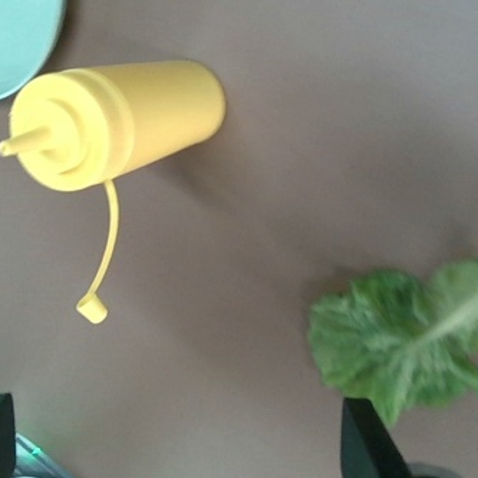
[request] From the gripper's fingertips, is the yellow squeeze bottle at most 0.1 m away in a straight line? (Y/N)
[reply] N
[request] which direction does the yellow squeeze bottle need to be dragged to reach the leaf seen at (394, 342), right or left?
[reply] right
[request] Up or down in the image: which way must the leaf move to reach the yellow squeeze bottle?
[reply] up
